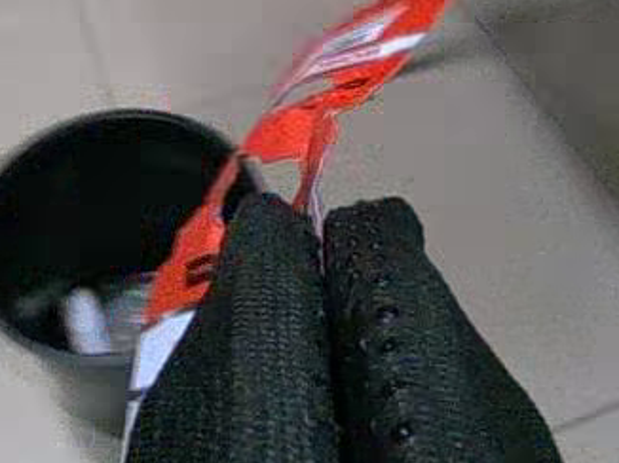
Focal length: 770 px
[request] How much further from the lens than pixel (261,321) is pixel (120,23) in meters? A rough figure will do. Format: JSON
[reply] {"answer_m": 0.97}
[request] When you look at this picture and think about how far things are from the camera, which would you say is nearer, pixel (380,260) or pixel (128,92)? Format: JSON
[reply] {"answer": "pixel (380,260)"}
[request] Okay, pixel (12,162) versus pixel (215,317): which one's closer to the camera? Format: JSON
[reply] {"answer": "pixel (215,317)"}
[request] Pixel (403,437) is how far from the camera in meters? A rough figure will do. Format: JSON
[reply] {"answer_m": 0.06}
